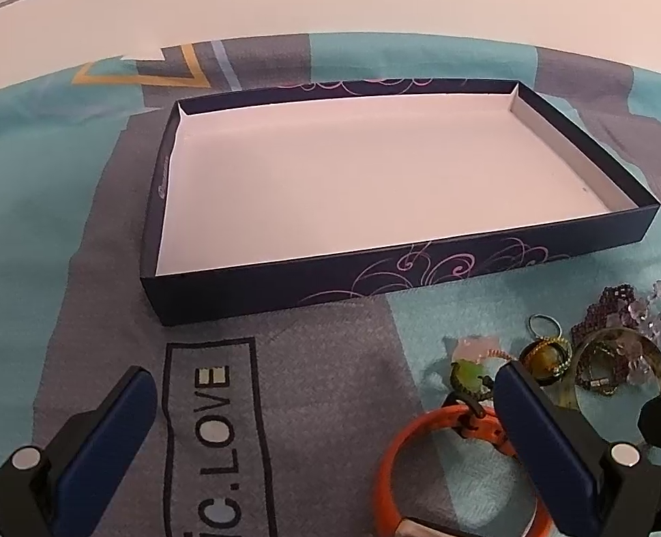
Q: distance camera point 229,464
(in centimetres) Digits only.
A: 14.0
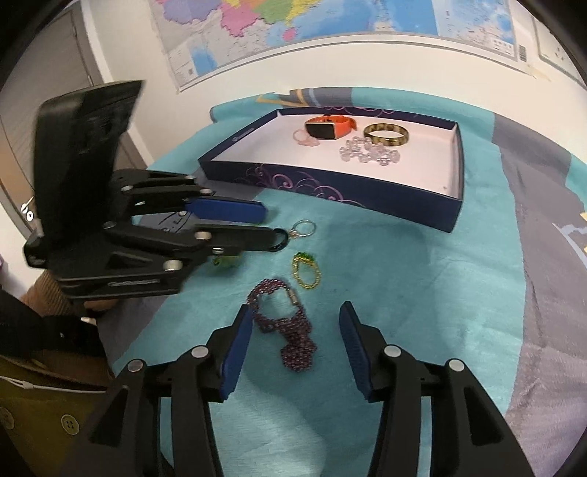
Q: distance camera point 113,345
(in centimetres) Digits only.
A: 14.4
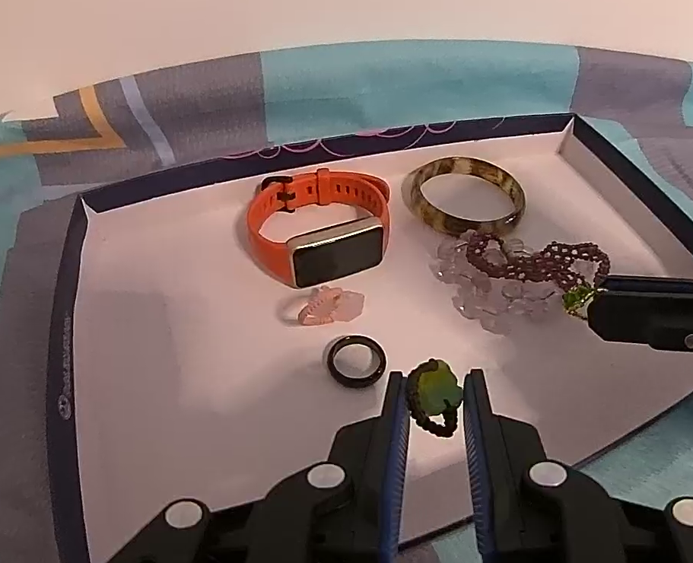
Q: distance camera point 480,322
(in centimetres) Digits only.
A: 19.2
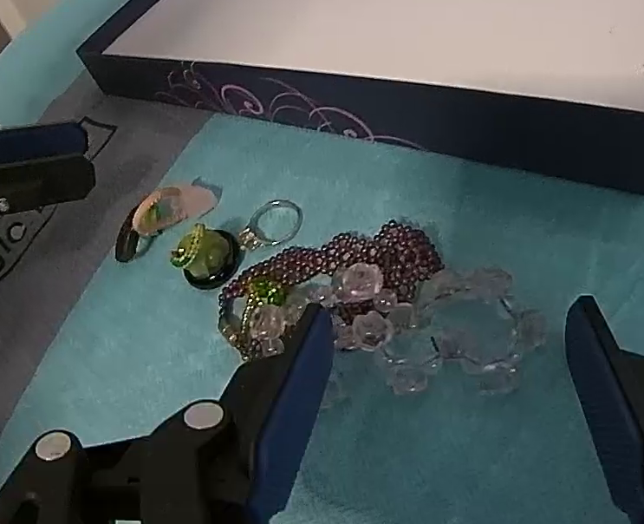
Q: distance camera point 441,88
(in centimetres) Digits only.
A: 13.8
